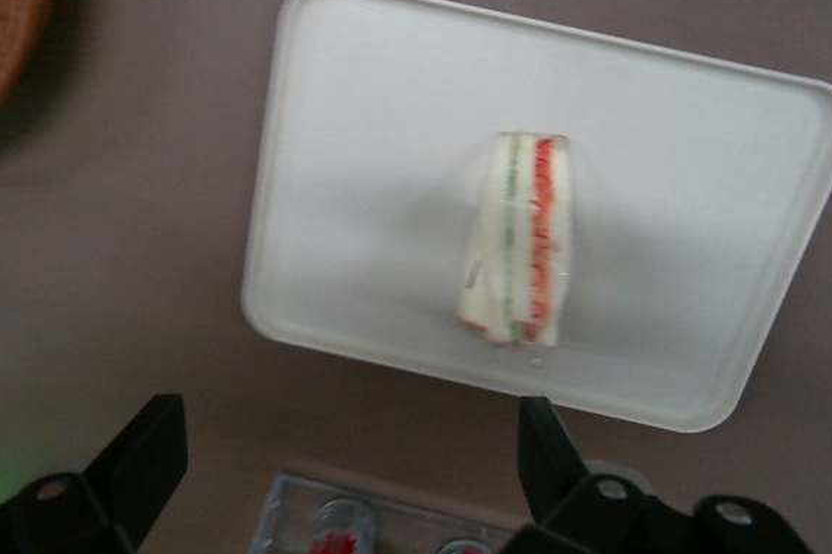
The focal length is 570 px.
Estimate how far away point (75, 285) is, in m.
0.454
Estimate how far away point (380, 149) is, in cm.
40.0
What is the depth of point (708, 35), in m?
0.358
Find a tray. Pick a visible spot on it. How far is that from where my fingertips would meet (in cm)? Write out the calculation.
Where the fingertips would meet: at (356, 402), depth ≈ 16.3 cm
Tray: at (364, 154), depth ≈ 40.1 cm
Ahead = object depth - fingertip depth = 40.1 - 16.3 = 23.8 cm
Right of the fingertips ≈ -1.2 cm
Down from the fingertips ≈ -10.0 cm
Distance = √(ahead² + right² + down²) = √(23.8² + (-1.2)² + (-10.0)²) = 25.8 cm
